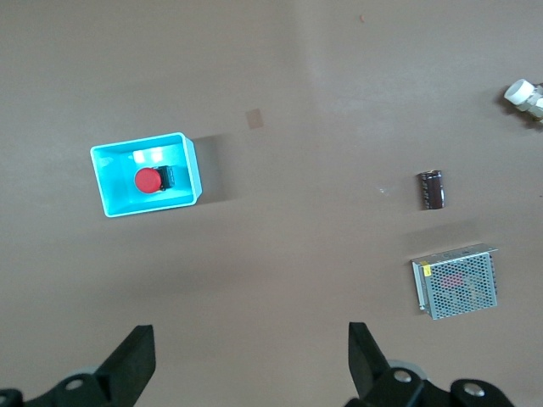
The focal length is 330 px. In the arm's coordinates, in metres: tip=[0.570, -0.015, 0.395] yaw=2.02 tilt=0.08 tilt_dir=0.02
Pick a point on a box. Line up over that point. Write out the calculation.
Box: pixel (119, 199)
Spot straight below the gripper: (276, 204)
Offset right in the image ≈ -0.255 m
Offset up in the image ≈ 0.019 m
Image right, in the arm's axes = (cos(yaw), sin(yaw)) = (cos(2.02), sin(2.02)) = (-0.434, 0.901)
Image up, in the arm's axes = (-sin(yaw), cos(yaw)) = (-0.901, -0.434)
Move = offset right · image right + offset up · image up = -0.255 · (-0.434, 0.901) + 0.019 · (-0.901, -0.434) = (0.094, -0.238) m
Target = tip + move = (0.570, -0.015) + (0.094, -0.238) = (0.664, -0.253) m
Distance to move = √(0.094² + (-0.238)²) = 0.256 m
Lined up already (within 0.02 m)? 0.256 ≥ 0.02, so no
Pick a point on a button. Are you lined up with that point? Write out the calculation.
Button: pixel (148, 180)
Spot straight below the gripper: (276, 204)
Offset right in the image ≈ -0.185 m
Offset up in the image ≈ 0.053 m
Image right, in the arm's axes = (cos(yaw), sin(yaw)) = (cos(2.02), sin(2.02)) = (-0.434, 0.901)
Image up, in the arm's axes = (-sin(yaw), cos(yaw)) = (-0.901, -0.434)
Move = offset right · image right + offset up · image up = -0.185 · (-0.434, 0.901) + 0.053 · (-0.901, -0.434) = (0.033, -0.190) m
Target = tip + move = (0.570, -0.015) + (0.033, -0.190) = (0.603, -0.205) m
Distance to move = √(0.033² + (-0.190)²) = 0.193 m
Lined up (within 0.02 m)? 0.193 ≥ 0.02, so no
